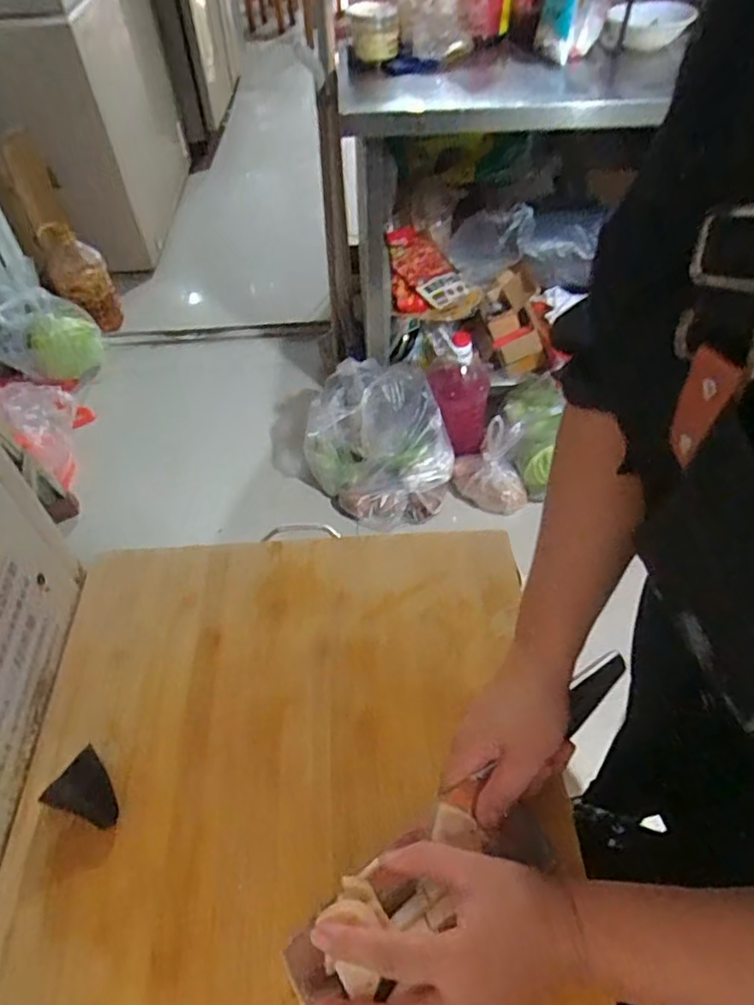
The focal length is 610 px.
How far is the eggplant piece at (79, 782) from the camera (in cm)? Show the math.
Edges: (93, 746), (40, 803)
Real span: about 5.3 cm
Span in the image = sqrt((93 - 40)^2 + (803 - 746)^2) = 78 px
Depth = focal length * real span / span in the image = 610 * 5.3 / 78 = 41.4 cm
